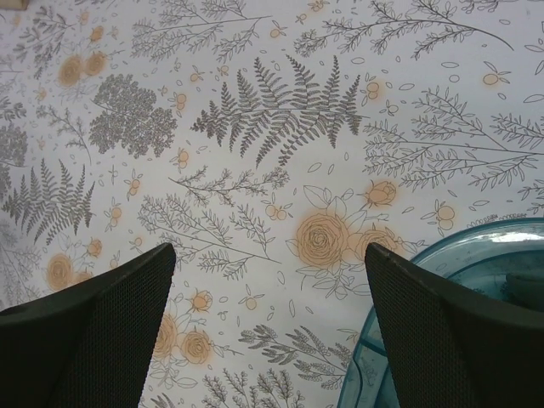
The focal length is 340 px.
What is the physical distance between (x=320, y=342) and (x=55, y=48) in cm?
46.0

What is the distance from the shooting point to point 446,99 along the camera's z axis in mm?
235

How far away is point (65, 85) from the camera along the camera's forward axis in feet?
1.30

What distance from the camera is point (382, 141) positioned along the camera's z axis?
0.814 feet

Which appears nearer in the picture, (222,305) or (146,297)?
(146,297)

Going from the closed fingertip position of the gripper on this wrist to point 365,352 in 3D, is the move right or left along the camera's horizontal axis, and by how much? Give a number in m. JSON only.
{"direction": "right", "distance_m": 0.046}

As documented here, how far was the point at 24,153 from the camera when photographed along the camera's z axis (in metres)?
0.41

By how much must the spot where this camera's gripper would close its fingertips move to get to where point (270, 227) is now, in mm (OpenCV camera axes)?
(0, -3, 123)

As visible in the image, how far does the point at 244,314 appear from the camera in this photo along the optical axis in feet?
0.89

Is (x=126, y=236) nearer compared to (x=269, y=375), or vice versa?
(x=269, y=375)

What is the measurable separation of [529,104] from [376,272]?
177 millimetres

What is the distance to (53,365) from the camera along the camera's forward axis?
0.07m

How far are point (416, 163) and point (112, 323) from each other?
0.22m

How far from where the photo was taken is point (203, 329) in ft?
0.93

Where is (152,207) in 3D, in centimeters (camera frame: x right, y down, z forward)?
(-11.5, 0.0, 32.1)

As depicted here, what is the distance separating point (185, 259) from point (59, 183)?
19.6 centimetres

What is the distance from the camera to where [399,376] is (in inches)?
4.28

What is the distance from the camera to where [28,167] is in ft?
1.32

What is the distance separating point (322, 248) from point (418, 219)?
0.233ft

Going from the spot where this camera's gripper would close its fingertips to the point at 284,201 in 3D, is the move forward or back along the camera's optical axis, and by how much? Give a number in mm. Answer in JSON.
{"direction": "forward", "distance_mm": 122}

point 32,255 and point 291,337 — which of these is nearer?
point 291,337

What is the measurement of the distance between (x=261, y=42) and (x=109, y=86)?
18.4 centimetres

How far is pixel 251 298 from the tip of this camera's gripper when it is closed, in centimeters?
13.3

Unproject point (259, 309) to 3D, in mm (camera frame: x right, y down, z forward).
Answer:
(-10, 81, 266)

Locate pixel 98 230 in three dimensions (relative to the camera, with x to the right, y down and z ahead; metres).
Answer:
(-0.180, 0.024, 0.344)

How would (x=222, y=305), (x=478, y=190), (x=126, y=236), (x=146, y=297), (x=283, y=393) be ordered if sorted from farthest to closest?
(x=126, y=236) > (x=222, y=305) > (x=283, y=393) > (x=478, y=190) > (x=146, y=297)

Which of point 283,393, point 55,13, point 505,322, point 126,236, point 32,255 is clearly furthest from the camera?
point 55,13
